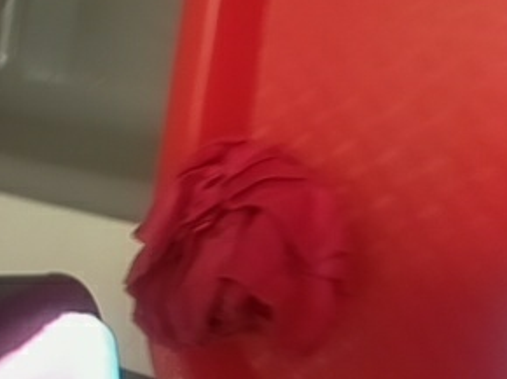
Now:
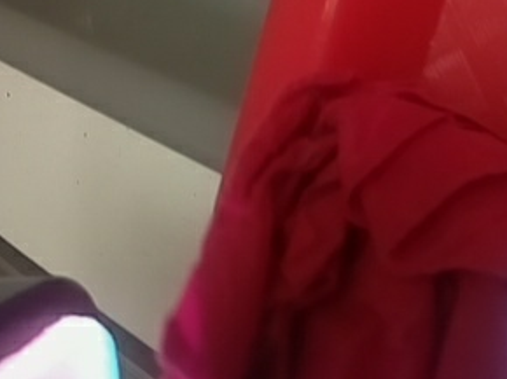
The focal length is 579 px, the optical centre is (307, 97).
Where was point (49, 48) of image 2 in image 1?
[3, 169]
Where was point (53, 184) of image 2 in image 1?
[15, 265]
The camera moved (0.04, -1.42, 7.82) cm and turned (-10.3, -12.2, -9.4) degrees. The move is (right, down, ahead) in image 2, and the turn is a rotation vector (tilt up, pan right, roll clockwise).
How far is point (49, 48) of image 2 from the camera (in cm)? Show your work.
Match in image 1: (3, 169)
Lens distortion: too large to triangulate
Depth by eye ≈ 13.8 cm
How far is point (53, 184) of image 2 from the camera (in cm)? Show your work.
Match in image 1: (15, 265)
Lens distortion: too large to triangulate
Depth by eye ≈ 14.0 cm
